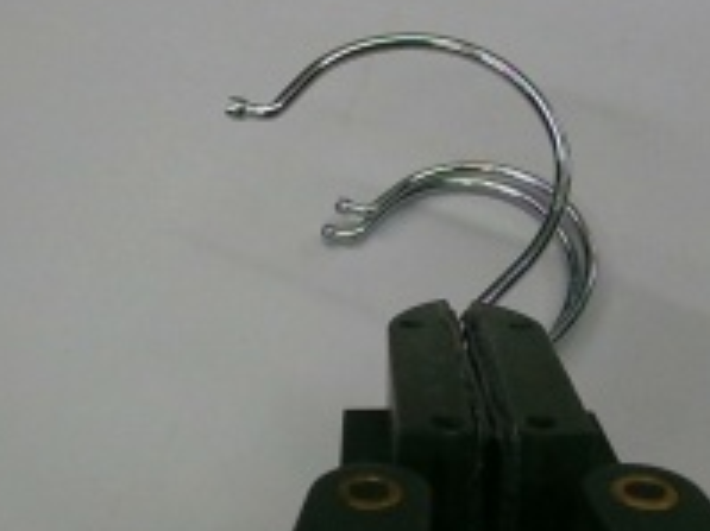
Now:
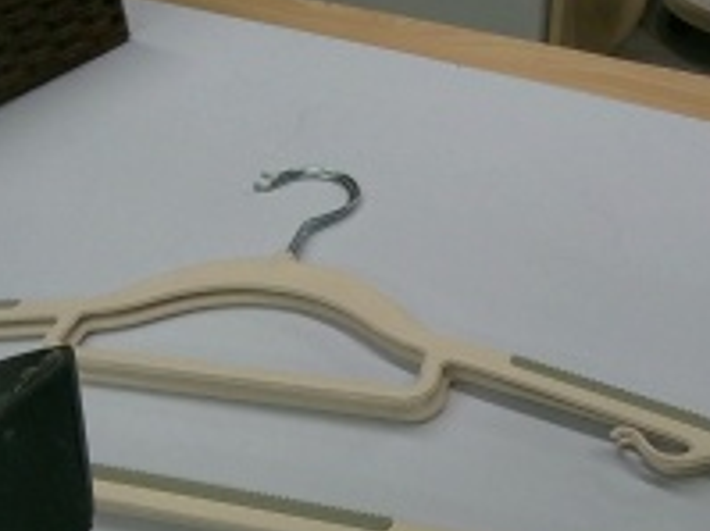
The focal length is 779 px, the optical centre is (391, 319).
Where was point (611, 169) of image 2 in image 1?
out of view
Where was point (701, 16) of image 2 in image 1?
out of view
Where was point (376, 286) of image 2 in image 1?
out of view
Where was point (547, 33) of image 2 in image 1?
out of view
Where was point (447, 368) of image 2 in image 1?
out of view
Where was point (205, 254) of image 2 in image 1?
[255, 491]
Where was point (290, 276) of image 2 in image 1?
out of view
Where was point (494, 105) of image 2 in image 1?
out of view
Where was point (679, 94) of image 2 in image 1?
out of view
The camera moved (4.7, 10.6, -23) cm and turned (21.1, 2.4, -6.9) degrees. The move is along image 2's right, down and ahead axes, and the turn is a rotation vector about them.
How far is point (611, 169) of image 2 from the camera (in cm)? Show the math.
Same point in image 1: out of view, so can't triangulate
Depth by eye ~ 38.2 cm
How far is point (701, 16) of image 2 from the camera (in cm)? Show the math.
Same point in image 1: out of view, so can't triangulate
Depth by eye ~ 173.8 cm
